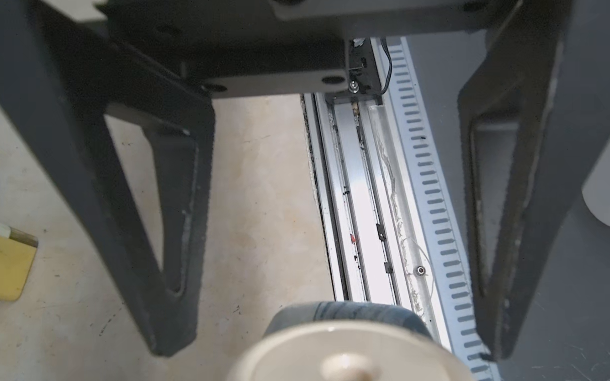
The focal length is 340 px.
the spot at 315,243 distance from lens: 351 mm.
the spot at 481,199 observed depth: 90 mm.
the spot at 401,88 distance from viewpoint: 417 mm.
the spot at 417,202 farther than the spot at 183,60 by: 251 mm.
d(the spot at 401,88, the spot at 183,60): 355 mm.
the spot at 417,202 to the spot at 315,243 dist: 120 mm.
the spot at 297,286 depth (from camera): 334 mm.
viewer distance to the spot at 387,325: 69 mm.
